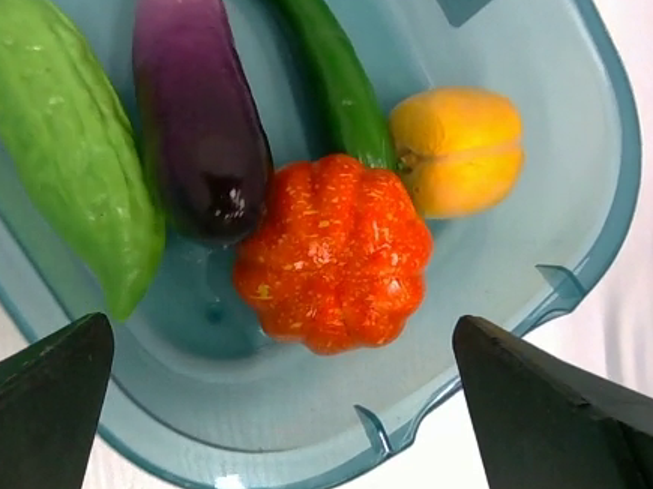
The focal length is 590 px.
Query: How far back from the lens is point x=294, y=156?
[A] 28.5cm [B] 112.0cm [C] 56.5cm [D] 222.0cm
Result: A
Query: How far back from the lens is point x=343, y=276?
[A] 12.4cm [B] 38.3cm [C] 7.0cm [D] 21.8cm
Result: D
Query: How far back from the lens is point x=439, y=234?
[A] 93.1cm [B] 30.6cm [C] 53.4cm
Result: B
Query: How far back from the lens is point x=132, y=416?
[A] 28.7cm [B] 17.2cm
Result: B
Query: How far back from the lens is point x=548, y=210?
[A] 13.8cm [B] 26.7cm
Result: B
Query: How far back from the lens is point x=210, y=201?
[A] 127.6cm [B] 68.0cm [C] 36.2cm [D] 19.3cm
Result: D
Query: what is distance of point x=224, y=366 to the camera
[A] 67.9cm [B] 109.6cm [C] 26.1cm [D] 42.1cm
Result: C
